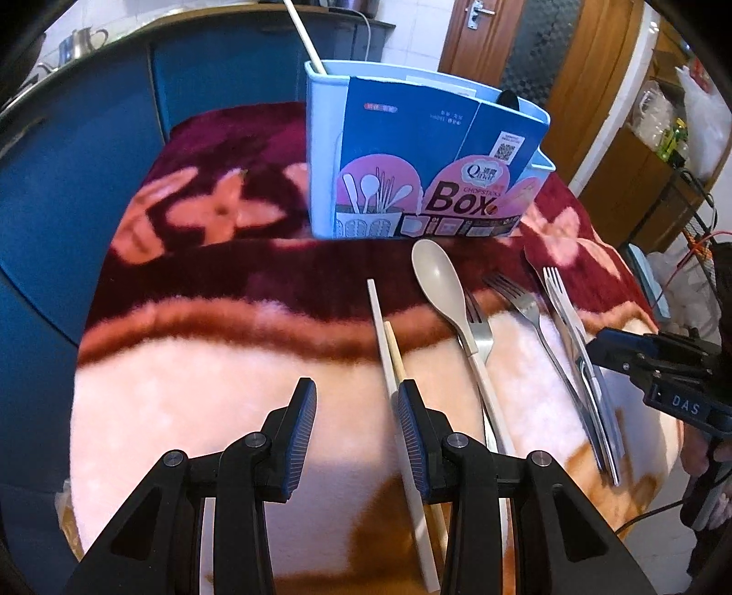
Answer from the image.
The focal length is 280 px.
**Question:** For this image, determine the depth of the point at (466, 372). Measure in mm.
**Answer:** 148 millimetres.

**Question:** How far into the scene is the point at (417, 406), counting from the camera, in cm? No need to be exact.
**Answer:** 10 centimetres.

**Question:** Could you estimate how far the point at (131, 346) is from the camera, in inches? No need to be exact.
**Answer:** 5 inches.

